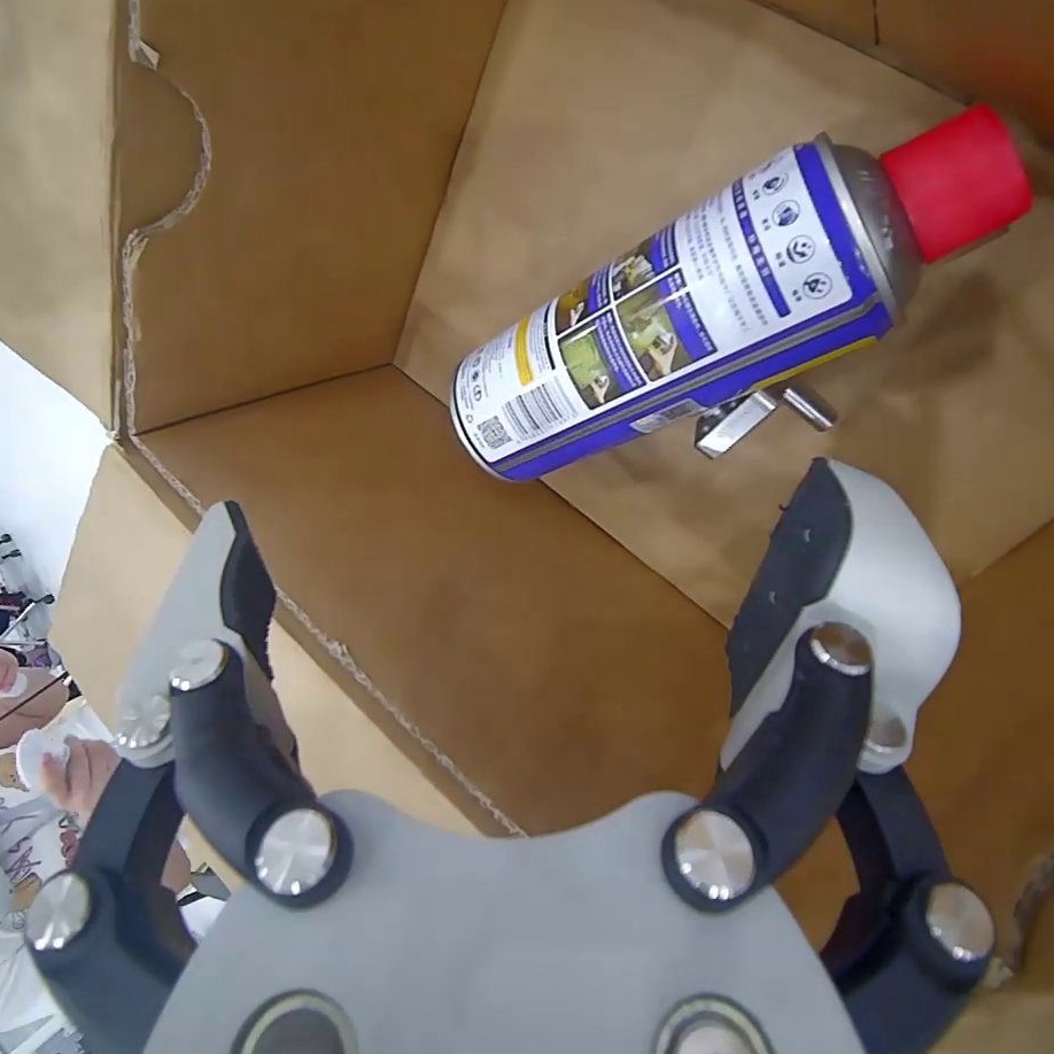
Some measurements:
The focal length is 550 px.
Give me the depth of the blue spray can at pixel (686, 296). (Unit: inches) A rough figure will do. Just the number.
7
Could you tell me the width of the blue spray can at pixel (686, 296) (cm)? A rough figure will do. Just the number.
6
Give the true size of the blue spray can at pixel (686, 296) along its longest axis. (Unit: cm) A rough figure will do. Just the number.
20
